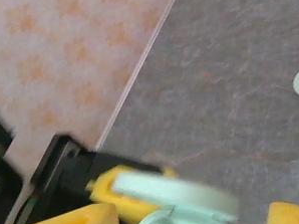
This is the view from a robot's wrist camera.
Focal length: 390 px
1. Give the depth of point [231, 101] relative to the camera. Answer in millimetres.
Around 584 millimetres
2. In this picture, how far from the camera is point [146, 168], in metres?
Around 0.21 metres
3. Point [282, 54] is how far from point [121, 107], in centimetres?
Around 35 centimetres
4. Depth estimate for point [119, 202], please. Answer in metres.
Around 0.21 metres
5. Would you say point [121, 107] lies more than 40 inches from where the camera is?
No
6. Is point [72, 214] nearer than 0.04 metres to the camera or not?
No
